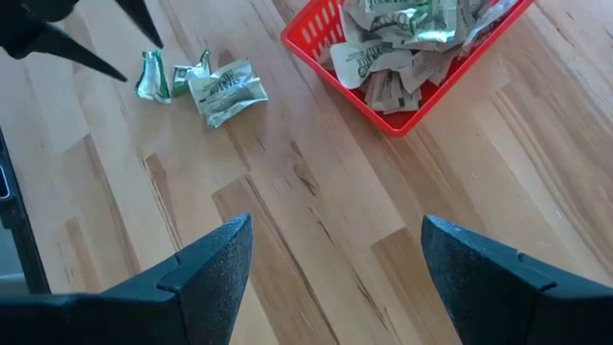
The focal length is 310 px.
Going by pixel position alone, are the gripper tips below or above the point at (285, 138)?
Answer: below
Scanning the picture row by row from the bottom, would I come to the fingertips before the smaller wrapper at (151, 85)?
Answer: yes
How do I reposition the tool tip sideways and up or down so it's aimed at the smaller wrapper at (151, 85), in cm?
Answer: left: 16.4 centimetres, up: 3.0 centimetres
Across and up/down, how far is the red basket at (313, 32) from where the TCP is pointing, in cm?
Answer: left: 1.0 centimetres, up: 7.3 centimetres
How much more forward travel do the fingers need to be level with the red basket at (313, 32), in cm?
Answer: about 16.5 centimetres
